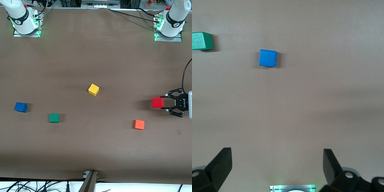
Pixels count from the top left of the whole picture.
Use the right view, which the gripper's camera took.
What is the fingertip distance to the blue cube near x=268, y=58?
1) 0.239 meters
2) 0.369 meters
Answer: 2
